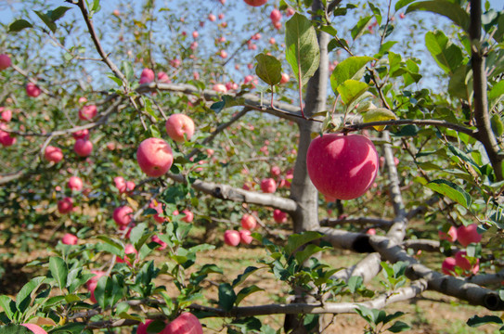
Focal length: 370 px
Report the depth value at the leaf at (302, 47). A rough figure will do.

17 inches.

How far into the scene is the surface at (300, 40), counting from the camera? A rough figure will do.

It's 16 inches away.

Which is farther out, the surface at (474, 27) or the surface at (432, 43)?

The surface at (432, 43), it's more distant.

